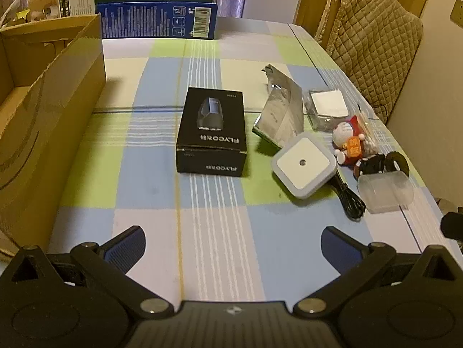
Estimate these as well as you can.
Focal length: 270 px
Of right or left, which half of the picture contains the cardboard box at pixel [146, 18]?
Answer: Left.
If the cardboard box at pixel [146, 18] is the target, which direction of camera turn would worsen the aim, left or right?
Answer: Right.
